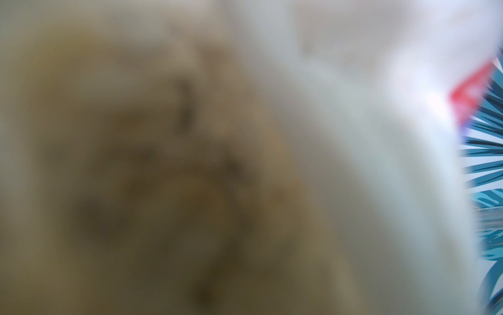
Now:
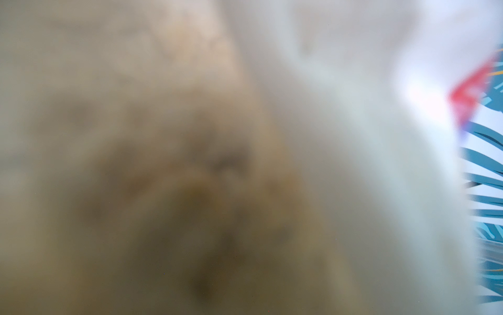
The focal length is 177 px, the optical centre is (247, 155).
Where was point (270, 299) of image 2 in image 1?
on the gripper
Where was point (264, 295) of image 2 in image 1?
on the gripper
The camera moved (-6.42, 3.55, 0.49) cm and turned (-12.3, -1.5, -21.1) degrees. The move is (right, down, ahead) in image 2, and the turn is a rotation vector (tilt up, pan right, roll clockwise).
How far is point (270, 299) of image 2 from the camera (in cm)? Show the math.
Match in image 1: it moves with the camera, so can't triangulate
Depth ≈ 6.0 cm
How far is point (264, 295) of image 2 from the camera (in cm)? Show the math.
Match in image 1: it moves with the camera, so can't triangulate
Depth ≈ 6.3 cm
